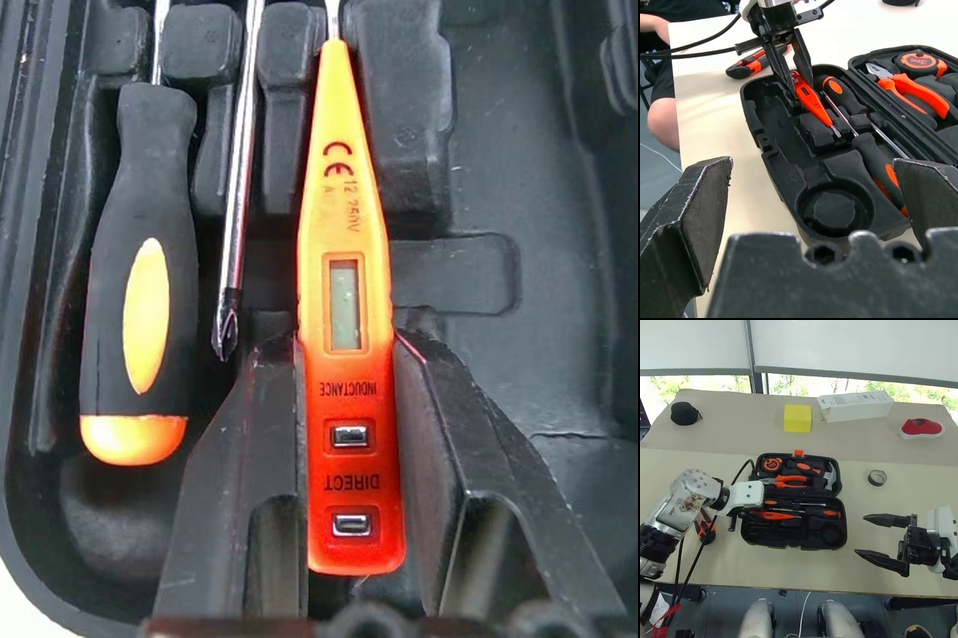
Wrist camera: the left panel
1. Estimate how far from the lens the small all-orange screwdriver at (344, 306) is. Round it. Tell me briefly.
The distance between the lens and the small all-orange screwdriver at (344, 306) is 9cm.
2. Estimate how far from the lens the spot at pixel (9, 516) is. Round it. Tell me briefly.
The distance between the lens and the spot at pixel (9, 516) is 10cm.
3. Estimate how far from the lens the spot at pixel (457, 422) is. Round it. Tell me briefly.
The distance between the lens and the spot at pixel (457, 422) is 7cm.
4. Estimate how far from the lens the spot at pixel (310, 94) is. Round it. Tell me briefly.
The distance between the lens and the spot at pixel (310, 94) is 12cm.
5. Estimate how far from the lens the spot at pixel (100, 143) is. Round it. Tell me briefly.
The distance between the lens and the spot at pixel (100, 143) is 12cm.
